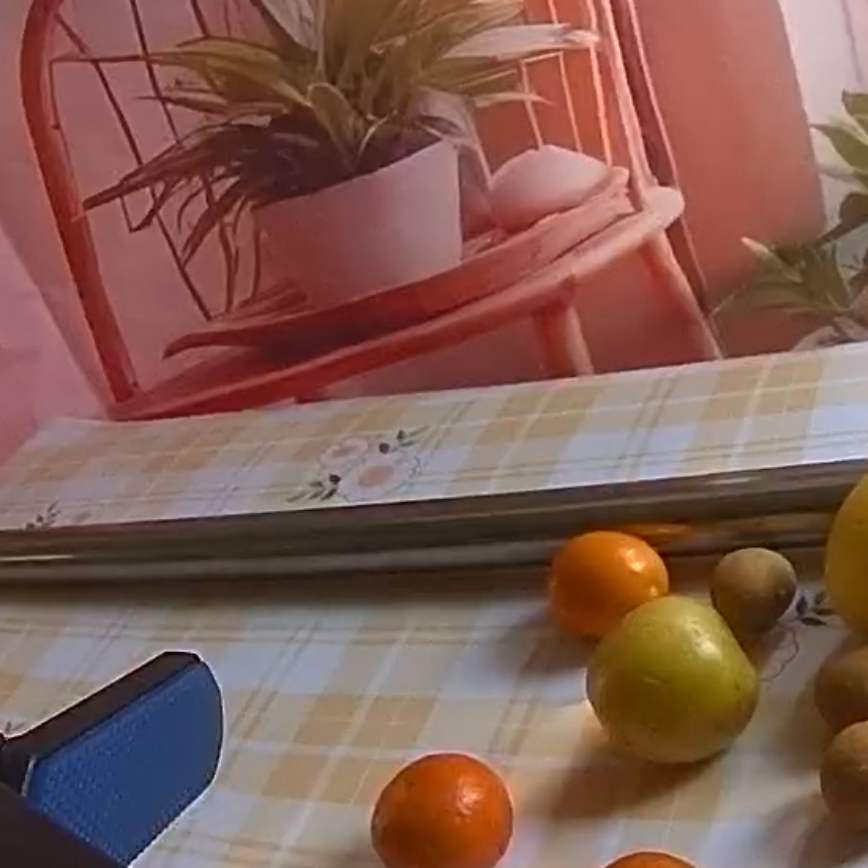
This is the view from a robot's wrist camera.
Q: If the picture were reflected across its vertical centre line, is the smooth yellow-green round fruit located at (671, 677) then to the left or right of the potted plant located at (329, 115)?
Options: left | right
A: left
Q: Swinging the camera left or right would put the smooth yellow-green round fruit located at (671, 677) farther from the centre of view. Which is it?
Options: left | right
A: left
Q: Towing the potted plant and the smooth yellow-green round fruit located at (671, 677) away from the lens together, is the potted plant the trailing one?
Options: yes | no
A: no
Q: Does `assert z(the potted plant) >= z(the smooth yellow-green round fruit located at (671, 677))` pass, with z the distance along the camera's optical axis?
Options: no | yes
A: yes
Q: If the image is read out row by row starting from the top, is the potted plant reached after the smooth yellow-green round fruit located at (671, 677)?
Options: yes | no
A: no
